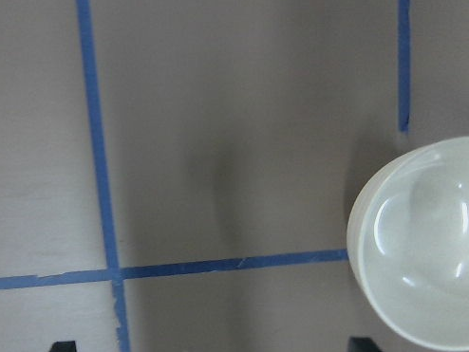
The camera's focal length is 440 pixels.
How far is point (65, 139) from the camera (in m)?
0.34
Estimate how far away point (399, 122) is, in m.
0.35
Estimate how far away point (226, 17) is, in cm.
33.5
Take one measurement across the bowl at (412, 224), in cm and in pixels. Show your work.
Physical size ≈ 13.2 cm
Edges: (411, 151), (411, 341)
Apparent size = 341 − 151 = 190 px
